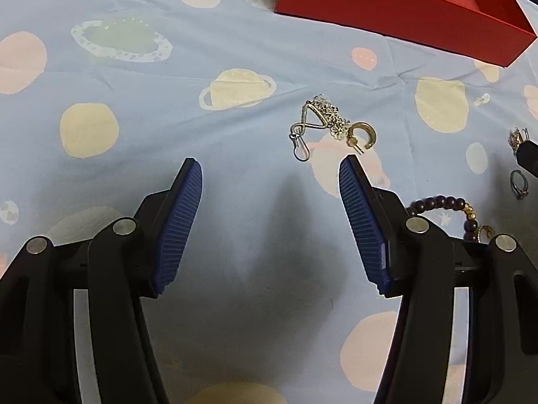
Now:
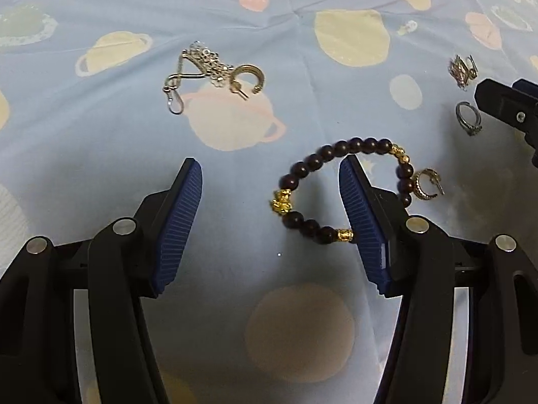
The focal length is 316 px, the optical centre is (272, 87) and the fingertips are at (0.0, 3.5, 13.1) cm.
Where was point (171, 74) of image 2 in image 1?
[296, 122]
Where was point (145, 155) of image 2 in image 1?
[270, 196]
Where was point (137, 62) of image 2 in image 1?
[264, 106]
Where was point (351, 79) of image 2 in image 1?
[439, 143]
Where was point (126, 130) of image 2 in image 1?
[253, 170]
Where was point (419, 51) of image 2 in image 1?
[489, 122]
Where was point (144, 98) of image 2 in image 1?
[269, 141]
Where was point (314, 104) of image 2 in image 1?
[411, 163]
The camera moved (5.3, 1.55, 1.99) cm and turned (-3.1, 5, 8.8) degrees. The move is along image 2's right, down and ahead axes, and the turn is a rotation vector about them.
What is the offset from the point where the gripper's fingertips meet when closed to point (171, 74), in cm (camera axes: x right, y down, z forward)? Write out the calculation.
Match in image 1: (296, 122)
Lens distortion: small
With the camera's turn undone = (296, 122) rotated by (3.1, -5, -8.8) degrees = (272, 103)
Shift in x = 272 - 171 = 101 px
Pixels from centre = 272 - 272 = 0 px
Depth = (focal length * move right - pixels from centre * move ahead) / shift = (316 * 5.3 - 0 * 1.99) / 101 = (1674.8 - 0) / 101 = 1674.8 / 101 = 16.6 cm
Right of the camera = (x - centre x) * depth / focal length = (171 - 272) * 16.6 / 316 = -5.3 cm
Down from the camera = (y - centre y) * depth / focal length = (74 - 87) * 16.6 / 316 = -0.7 cm
Offset = (right, down, depth) - fingertips = (-5.3, -0.7, 16.6) - (0.0, 3.5, 13.1) = (-5.3, -4.2, 3.5) cm
Between the fingers? no
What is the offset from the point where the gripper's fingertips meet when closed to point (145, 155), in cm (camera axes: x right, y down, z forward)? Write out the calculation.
Match in image 1: (270, 196)
Lens distortion: too large to triangulate
Depth ≈ 13.5 cm
Right of the camera ≈ -5.8 cm
Down from the camera ≈ 3.2 cm
Offset = (right, down, depth) - fingertips = (-5.8, 3.2, 13.5) - (0.0, 3.5, 13.1) = (-5.8, -0.3, 0.4) cm
Between the fingers? no
